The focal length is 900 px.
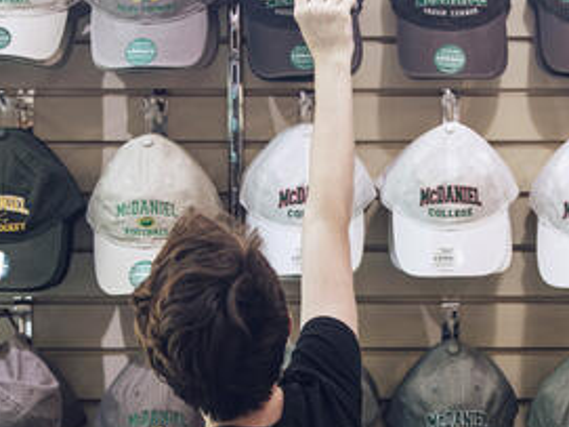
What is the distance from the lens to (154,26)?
2887 mm

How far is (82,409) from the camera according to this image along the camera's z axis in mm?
3194

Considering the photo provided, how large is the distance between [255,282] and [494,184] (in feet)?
5.67

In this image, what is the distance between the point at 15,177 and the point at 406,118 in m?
1.26

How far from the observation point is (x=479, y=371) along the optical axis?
109 inches

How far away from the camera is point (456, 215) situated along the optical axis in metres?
2.74

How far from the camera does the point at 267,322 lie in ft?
3.94

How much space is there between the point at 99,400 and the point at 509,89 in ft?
5.80

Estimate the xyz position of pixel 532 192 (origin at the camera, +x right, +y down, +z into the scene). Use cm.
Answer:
(80, -7, 284)

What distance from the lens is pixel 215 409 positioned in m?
1.24

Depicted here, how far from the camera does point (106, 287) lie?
9.62 ft

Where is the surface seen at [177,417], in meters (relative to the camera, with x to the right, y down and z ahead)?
(-0.32, 0.63, 2.88)

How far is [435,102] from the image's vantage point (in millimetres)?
3067

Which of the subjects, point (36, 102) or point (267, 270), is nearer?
point (267, 270)

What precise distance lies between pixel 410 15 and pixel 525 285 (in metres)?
0.98

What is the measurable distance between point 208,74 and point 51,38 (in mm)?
505

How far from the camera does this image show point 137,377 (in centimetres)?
295

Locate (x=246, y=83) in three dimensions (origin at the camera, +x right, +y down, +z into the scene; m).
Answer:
(-0.12, -0.44, 3.15)

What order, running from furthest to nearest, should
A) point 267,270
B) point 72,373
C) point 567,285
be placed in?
point 72,373
point 567,285
point 267,270

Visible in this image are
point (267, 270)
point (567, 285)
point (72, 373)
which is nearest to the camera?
point (267, 270)

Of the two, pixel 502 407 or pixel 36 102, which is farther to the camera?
pixel 36 102

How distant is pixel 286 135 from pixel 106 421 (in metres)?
1.06
